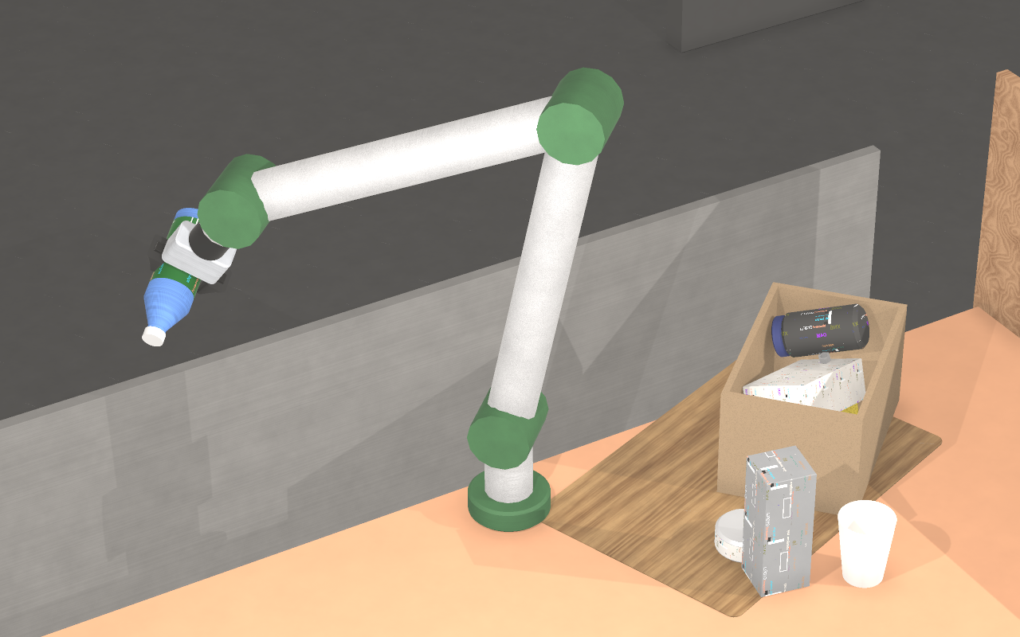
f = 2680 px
Measure how far the cup @ <865, 541> and the jar @ <821, 330> are from each other.
1. 0.71 m
2. 0.41 m
2
Say the depth of the jar @ <821, 330>.
1. 2.71 m
2. 7.88 m
3. 5.52 m
4. 3.86 m
4
What's the z-distance of the box @ <814, 384> from the camera?
1. 3.76 m
2. 2.59 m
1
Find the distance between pixel <555, 230> and the camera.
1. 3.46 m
2. 1.83 m
1
